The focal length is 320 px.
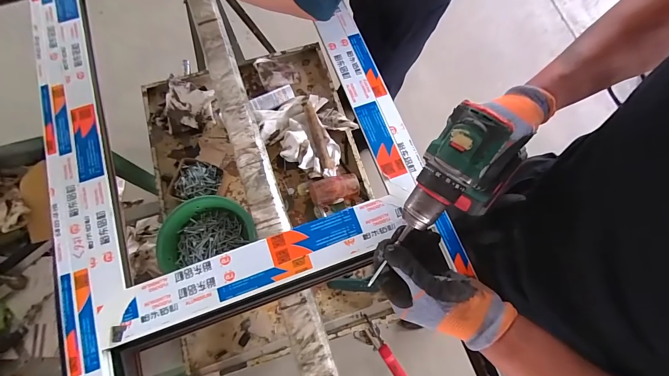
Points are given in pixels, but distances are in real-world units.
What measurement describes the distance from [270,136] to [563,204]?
2.354 feet

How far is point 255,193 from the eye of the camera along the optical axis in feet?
2.046

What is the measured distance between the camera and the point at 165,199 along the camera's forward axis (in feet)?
2.799

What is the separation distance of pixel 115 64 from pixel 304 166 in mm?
1444

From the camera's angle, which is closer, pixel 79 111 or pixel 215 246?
pixel 79 111

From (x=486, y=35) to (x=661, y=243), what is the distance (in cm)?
182.7

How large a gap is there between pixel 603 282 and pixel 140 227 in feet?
5.159

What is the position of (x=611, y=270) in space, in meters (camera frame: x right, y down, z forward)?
(0.264, 0.079, 0.304)

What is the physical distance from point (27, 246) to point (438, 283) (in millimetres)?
919

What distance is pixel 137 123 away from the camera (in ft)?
5.708

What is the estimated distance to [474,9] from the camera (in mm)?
1763

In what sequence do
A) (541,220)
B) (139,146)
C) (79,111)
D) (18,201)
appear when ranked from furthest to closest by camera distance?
1. (139,146)
2. (18,201)
3. (79,111)
4. (541,220)

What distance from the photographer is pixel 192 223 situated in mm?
807

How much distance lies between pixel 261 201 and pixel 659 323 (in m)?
0.550

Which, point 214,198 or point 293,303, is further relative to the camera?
point 214,198

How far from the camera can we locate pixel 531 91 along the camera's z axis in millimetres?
354

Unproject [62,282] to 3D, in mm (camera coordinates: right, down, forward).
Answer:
(-440, 153, 514)

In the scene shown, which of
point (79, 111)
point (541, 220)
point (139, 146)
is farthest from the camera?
point (139, 146)

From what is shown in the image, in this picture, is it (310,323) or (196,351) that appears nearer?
(310,323)

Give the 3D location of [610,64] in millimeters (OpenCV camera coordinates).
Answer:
(304, -137, 350)

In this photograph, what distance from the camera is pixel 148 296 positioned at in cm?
50.5

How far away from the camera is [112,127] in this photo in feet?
5.373

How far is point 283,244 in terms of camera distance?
529 millimetres
